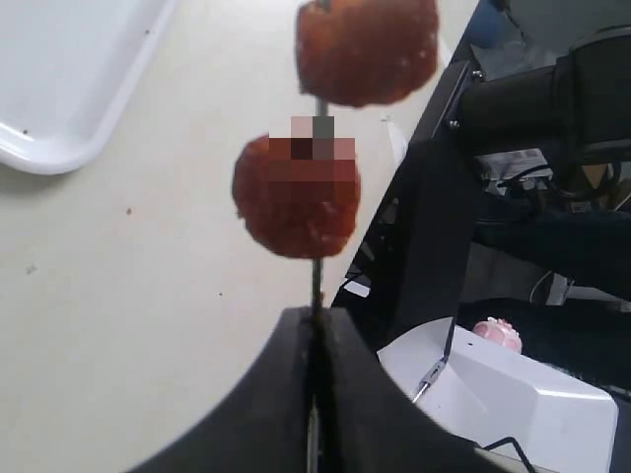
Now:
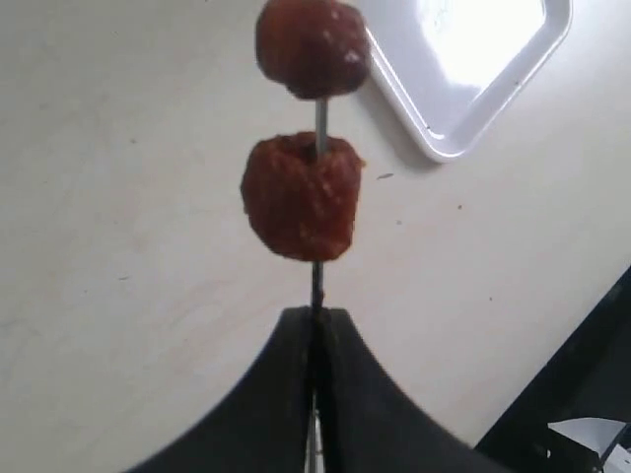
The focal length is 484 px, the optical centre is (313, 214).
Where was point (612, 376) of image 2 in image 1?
[421, 285]
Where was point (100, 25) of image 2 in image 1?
out of view
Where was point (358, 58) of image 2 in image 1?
moved
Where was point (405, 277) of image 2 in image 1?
[72, 330]
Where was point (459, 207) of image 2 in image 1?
[127, 212]
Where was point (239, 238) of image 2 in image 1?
out of view
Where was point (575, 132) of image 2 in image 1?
[268, 65]
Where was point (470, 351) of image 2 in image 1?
[213, 362]
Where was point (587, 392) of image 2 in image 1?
[403, 308]
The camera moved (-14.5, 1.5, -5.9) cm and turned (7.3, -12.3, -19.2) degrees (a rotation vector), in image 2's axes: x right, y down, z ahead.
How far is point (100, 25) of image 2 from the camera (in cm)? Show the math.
In image 1: out of view, so can't triangulate
Depth ≈ 21.7 cm
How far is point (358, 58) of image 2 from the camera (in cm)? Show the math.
In image 1: it moved, so can't triangulate
Depth ≈ 9.4 cm
